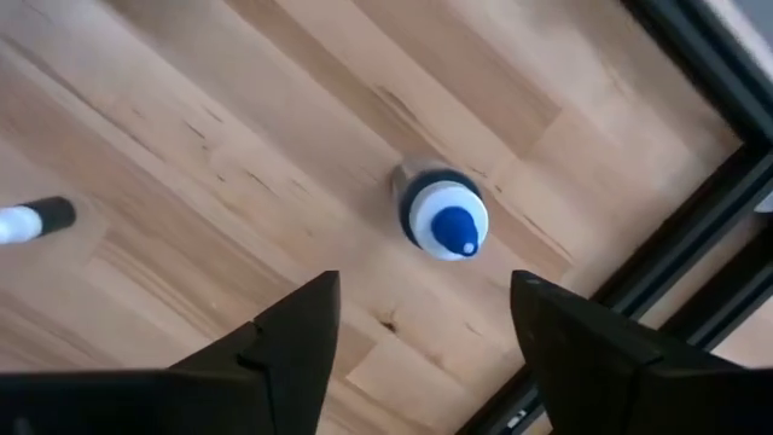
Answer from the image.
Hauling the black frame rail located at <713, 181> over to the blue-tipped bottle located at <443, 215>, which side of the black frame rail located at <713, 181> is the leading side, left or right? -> left
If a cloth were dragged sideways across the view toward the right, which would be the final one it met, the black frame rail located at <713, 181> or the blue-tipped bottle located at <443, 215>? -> the black frame rail
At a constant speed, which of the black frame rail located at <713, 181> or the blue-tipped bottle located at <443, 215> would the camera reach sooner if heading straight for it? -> the blue-tipped bottle
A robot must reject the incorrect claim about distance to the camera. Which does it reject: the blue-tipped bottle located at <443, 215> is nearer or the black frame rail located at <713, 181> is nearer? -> the black frame rail is nearer
